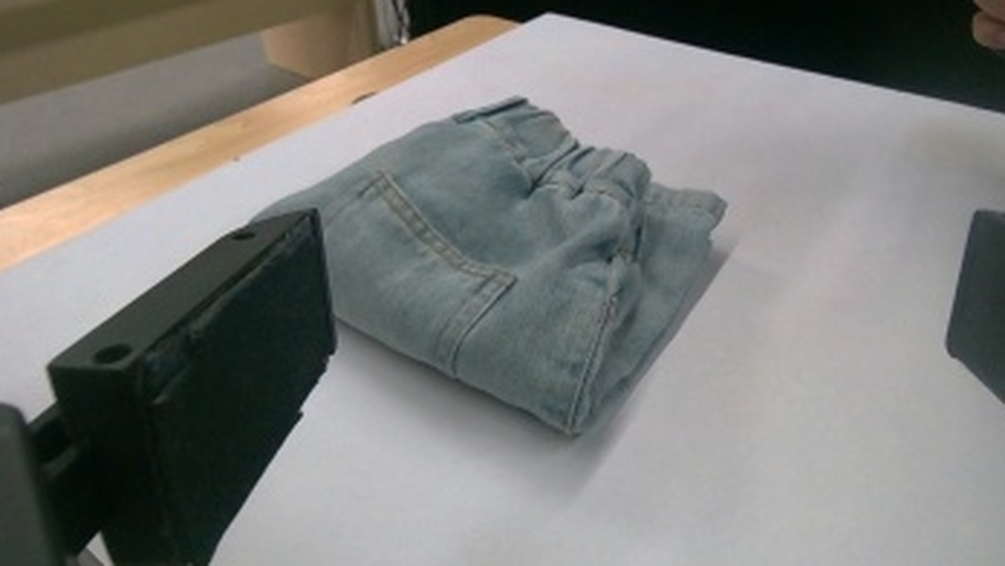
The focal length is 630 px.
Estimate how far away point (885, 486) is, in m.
0.247
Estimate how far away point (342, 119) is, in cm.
48.5
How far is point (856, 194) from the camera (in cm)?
41.8
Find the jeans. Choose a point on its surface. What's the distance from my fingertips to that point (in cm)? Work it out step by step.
Where the fingertips would meet: pixel (627, 230), depth ~ 11.2 cm
Jeans: pixel (518, 255), depth ~ 28.2 cm
Forward = object depth - fingertip depth = 28.2 - 11.2 = 17.0 cm
Right of the fingertips ~ -3.4 cm
Down from the fingertips ~ 1.4 cm
Total distance = sqrt(forward**2 + right**2 + down**2) = sqrt(17.0**2 + (-3.4)**2 + 1.4**2) = 17.4 cm
